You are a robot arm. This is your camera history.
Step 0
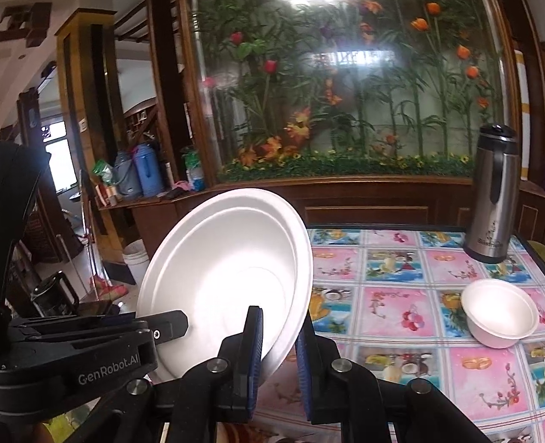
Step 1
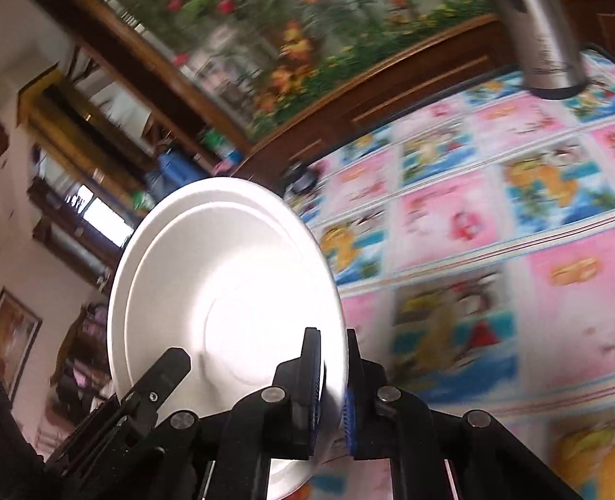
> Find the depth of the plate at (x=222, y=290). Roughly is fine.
About 0.17 meters
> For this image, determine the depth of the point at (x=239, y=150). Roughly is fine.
About 1.49 meters
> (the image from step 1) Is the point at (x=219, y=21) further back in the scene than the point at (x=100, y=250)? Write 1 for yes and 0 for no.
0
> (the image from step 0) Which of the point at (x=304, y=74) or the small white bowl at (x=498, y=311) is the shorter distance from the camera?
The small white bowl at (x=498, y=311)
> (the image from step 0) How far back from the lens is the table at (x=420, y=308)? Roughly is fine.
About 0.39 meters
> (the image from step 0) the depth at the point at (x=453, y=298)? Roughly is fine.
About 0.39 meters
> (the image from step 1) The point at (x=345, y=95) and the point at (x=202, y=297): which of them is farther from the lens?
The point at (x=345, y=95)
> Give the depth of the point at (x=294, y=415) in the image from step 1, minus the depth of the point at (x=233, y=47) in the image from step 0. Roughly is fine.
-1.19 meters
